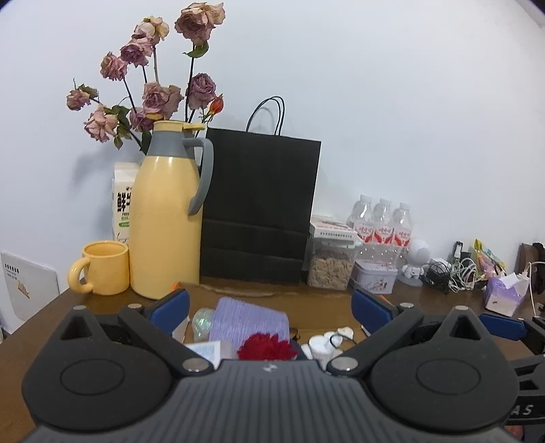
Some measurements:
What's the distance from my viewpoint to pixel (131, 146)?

0.599 meters

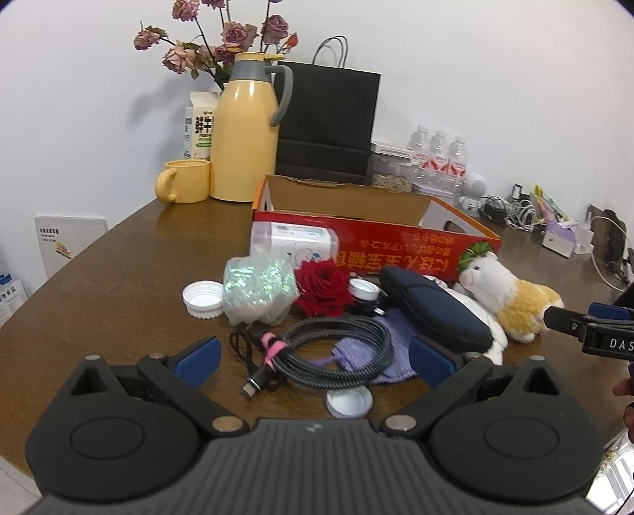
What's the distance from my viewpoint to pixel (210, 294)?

0.252 meters

